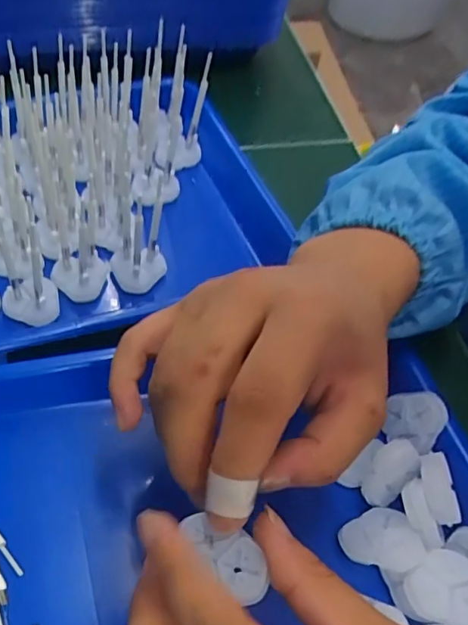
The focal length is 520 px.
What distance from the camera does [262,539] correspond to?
0.184 metres

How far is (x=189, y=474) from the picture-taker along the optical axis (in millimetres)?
193

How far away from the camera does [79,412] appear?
0.297 meters

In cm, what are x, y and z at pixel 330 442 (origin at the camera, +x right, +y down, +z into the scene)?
(3.6, 5.5, 21.6)

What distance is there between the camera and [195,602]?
0.469 ft

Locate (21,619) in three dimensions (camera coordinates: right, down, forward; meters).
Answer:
(-0.099, 0.146, 0.208)

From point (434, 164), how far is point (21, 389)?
250 mm

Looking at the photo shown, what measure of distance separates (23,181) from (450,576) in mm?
385

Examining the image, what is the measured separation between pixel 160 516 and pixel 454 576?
0.167m

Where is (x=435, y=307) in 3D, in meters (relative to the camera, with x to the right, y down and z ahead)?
(0.102, 0.005, 0.321)

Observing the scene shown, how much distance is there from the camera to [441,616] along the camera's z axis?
0.245m

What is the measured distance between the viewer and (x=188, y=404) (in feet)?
0.623

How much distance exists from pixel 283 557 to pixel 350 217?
7.69 inches

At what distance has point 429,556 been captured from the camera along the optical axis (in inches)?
10.41

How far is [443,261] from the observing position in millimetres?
314

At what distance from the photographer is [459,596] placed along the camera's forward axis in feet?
0.826
